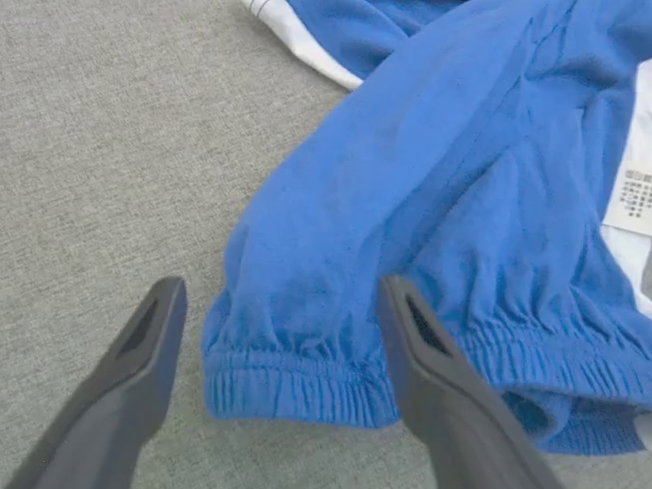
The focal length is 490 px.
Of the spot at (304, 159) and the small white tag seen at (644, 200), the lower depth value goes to the spot at (304, 159).
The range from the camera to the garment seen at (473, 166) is 17.9 cm.
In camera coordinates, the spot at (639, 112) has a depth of 20.0 cm.
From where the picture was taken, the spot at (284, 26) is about 21.2 cm away.
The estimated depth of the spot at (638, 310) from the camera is 17.5 cm.
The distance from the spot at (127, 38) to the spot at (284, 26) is 7.0 cm.
